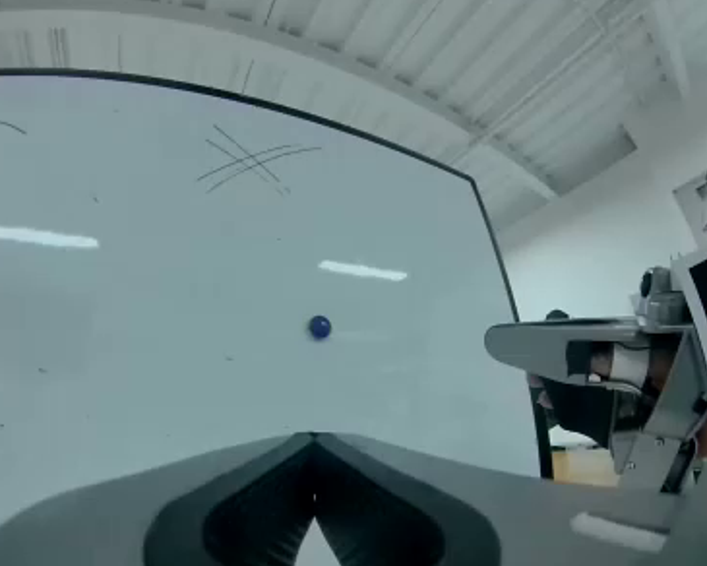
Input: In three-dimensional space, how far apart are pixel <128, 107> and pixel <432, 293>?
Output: 57.5 cm.
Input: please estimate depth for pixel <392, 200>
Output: 53.9 cm.
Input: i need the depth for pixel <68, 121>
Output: 27.3 cm.
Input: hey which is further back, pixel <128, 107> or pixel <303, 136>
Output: Pixel <303, 136>.
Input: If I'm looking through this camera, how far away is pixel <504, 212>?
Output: 302.5 cm.
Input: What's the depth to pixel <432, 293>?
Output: 49.9 cm.
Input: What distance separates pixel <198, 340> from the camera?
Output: 27.9 cm.
